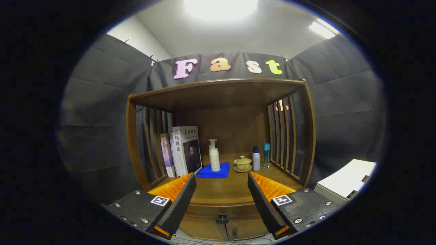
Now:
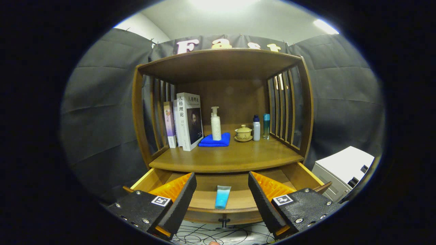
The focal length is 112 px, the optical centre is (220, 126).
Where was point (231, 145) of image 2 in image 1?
[230, 176]
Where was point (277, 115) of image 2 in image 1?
[278, 142]
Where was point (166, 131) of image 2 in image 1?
[164, 162]
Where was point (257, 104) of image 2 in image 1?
[257, 132]
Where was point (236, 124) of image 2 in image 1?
[235, 153]
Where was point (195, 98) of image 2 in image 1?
[192, 130]
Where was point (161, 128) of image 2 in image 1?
[159, 157]
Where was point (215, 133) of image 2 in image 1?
[214, 165]
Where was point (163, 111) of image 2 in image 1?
[160, 142]
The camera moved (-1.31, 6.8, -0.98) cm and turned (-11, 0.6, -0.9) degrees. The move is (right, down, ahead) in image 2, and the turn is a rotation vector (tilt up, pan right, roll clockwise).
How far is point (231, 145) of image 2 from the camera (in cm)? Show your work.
Same point in image 1: (230, 176)
Lens distortion: too large to triangulate
Depth ≈ 47.9 cm
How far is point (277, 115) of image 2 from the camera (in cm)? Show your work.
Same point in image 1: (278, 142)
Lens distortion: too large to triangulate
Depth ≈ 49.7 cm
